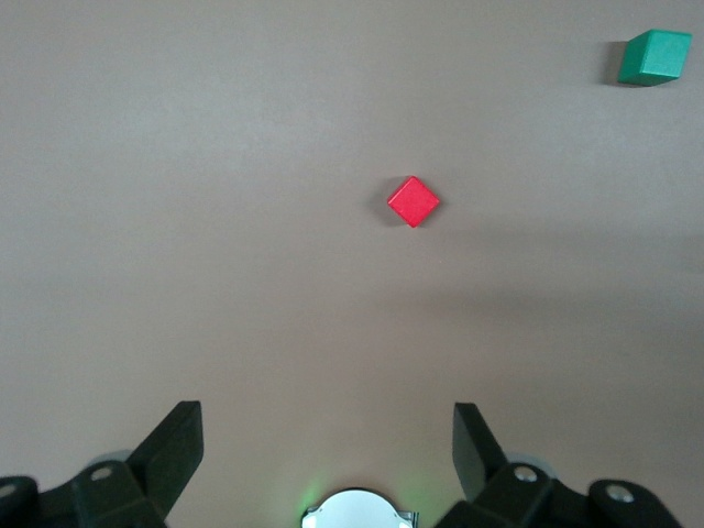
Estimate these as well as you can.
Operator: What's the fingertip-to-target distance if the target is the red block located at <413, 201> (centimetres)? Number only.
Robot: 42.5
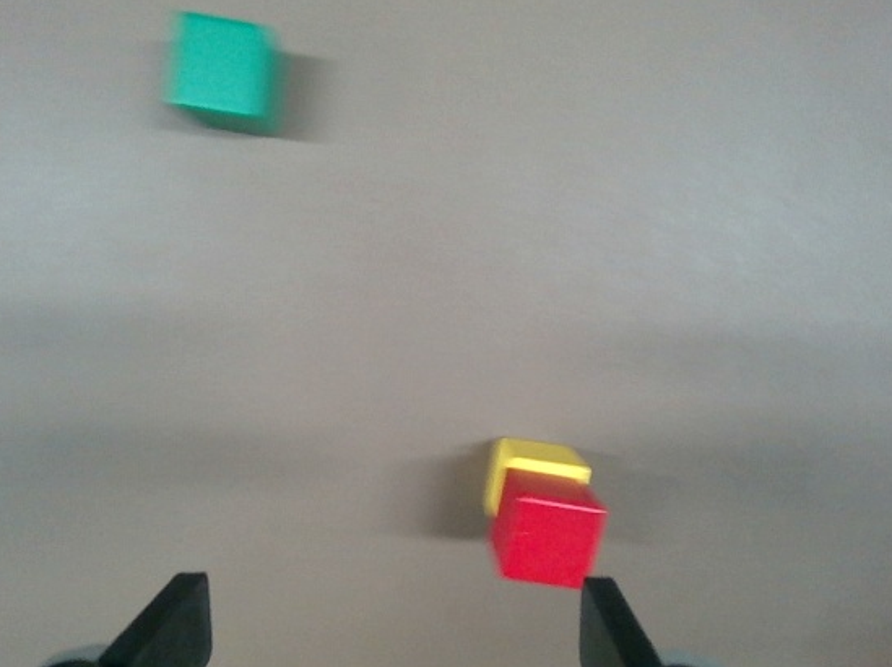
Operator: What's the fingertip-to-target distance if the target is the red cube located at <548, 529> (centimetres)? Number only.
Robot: 19.7
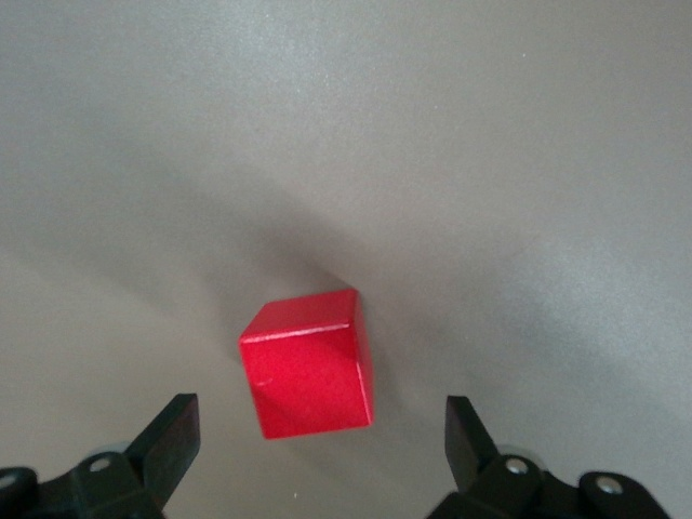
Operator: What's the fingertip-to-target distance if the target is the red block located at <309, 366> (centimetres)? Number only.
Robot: 2.2
